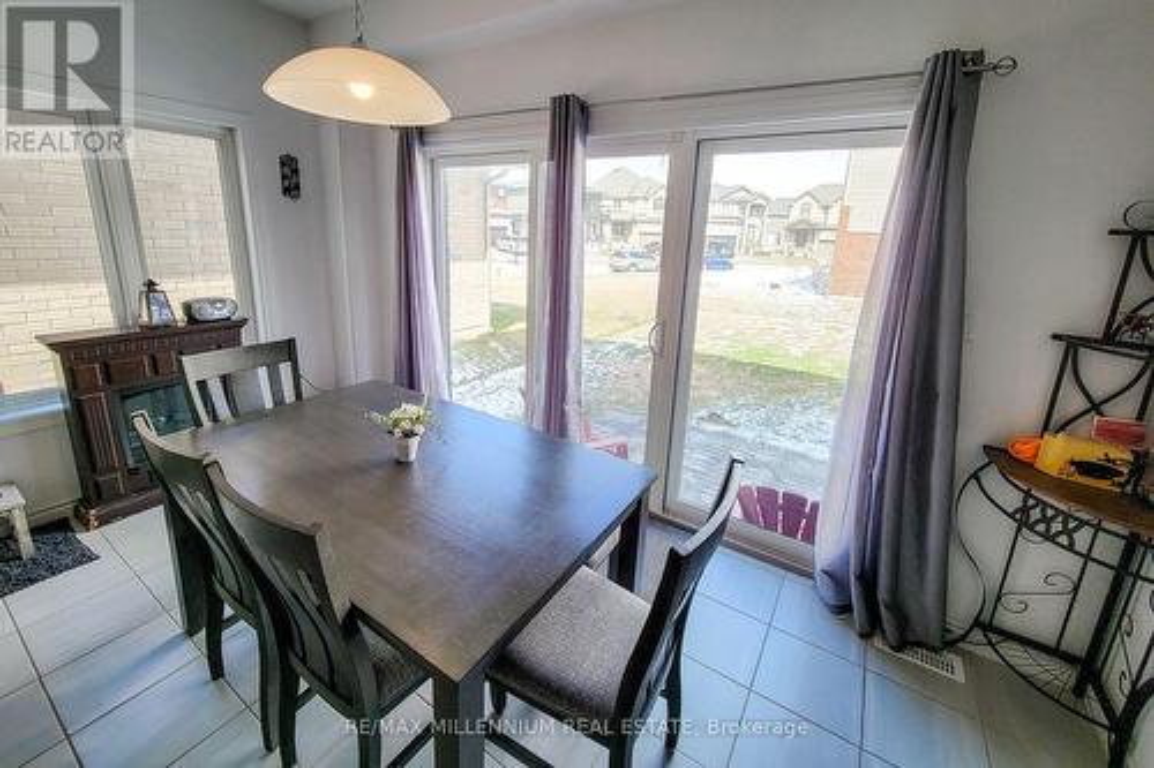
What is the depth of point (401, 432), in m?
1.614
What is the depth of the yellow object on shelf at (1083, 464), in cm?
152.9
